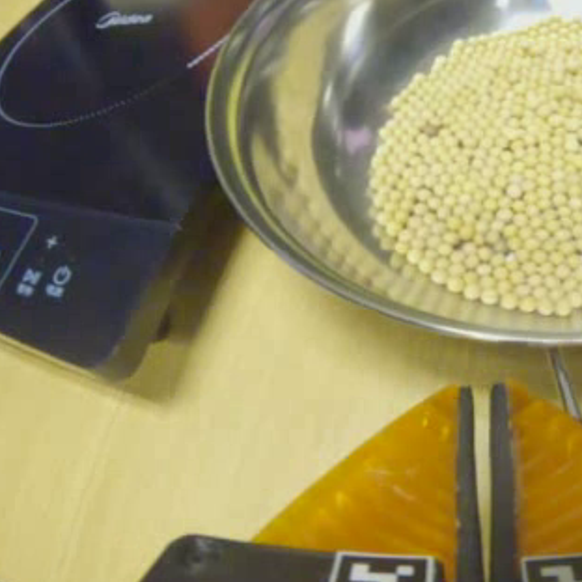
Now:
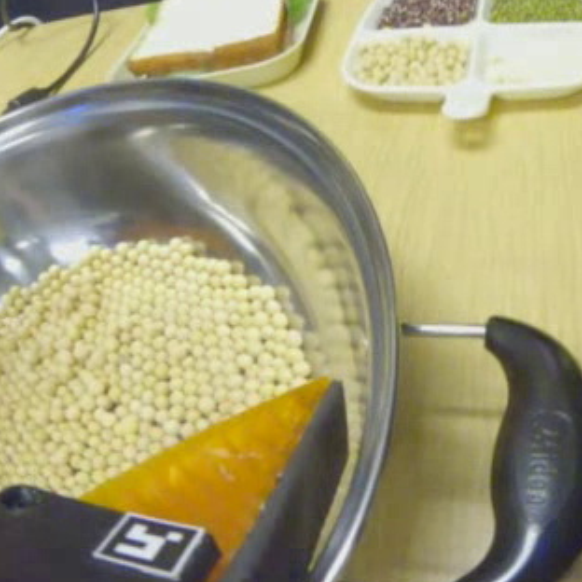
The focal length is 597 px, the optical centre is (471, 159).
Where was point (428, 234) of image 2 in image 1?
out of view
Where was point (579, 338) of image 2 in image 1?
out of view
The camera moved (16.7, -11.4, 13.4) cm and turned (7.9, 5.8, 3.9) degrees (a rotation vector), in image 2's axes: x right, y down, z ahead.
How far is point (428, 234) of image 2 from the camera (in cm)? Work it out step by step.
In image 1: out of view, so can't triangulate
Depth ≈ 24.4 cm
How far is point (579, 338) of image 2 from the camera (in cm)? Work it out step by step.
In image 1: out of view, so can't triangulate
Depth ≈ 19.7 cm
